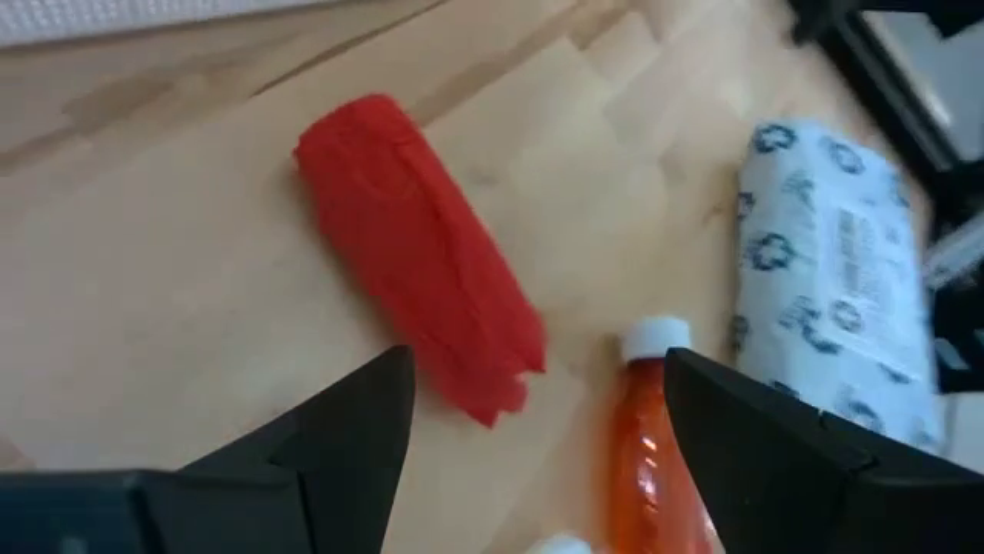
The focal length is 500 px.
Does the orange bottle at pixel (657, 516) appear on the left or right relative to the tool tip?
right
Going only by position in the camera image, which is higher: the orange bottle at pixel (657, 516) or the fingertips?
the fingertips
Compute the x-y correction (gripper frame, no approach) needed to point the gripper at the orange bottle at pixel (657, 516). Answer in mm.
right 59 and down 111
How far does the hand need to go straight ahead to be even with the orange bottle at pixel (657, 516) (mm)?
69
